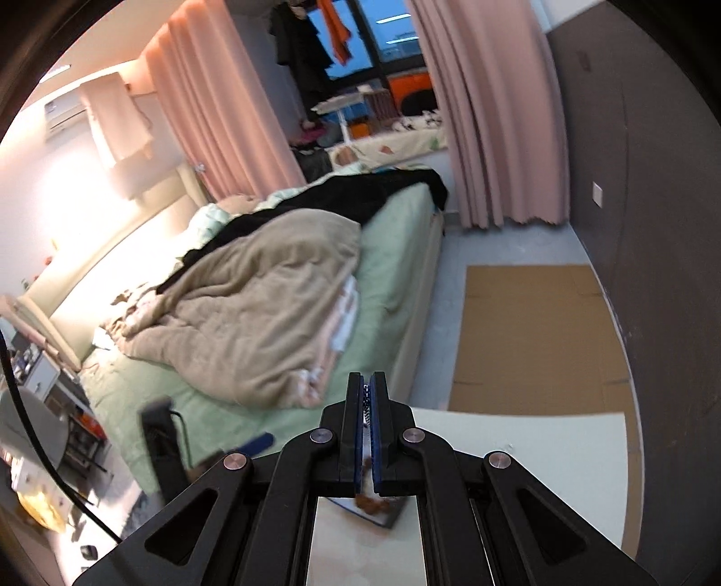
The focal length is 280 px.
Q1. What is the true 3D distance from the spot at pixel 404,212 to the spot at pixel 169,304 in centimetres? Answer in JSON.
A1. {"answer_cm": 92.0}

Q2. The spot at pixel 176,153 to the spot at pixel 318,345, how far in centimetres? Answer in JSON.
A2. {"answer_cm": 242.5}

Q3. If I'm looking through this camera, how far away is the spot at pixel 276,135 in centimetres? Answer in JSON.
A3. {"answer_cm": 151.1}

Q4. Which of the spot at pixel 318,345 and the spot at pixel 175,128 is at the front, depth-wise? Answer in JSON.
A4. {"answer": "spot at pixel 318,345"}

Q5. Work out how far the spot at pixel 404,212 is from the camera's viewpoint. Answer in centimetres. Answer in JSON.
A5. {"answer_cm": 96.9}

Q6. What depth does the camera see the spot at pixel 163,464 at in centimetres? Answer in JSON.
A6. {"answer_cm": 13.0}

Q7. i need the depth for the spot at pixel 176,153
Answer in centimetres. Answer in JSON.
A7. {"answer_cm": 172.2}

